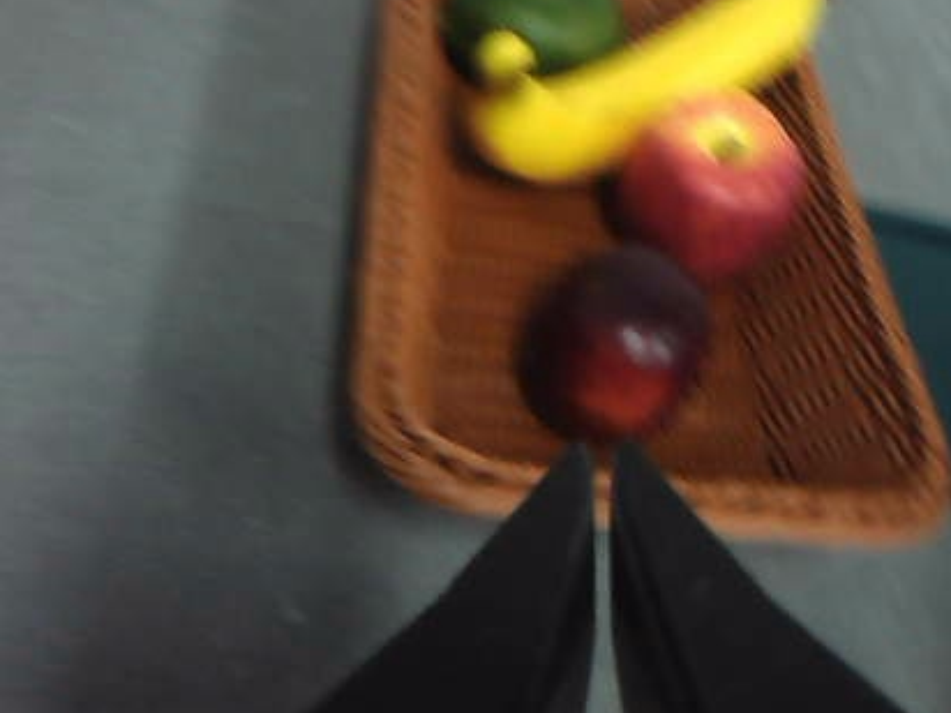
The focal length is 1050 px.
Question: Which way, right or left, is the wrong direction to pan the camera to centre the red fruit @ (714, 181)?
Answer: left

Question: After a quarter turn to the right, which edge would the red fruit @ (714, 181) be closer to, the top or bottom?
Answer: bottom

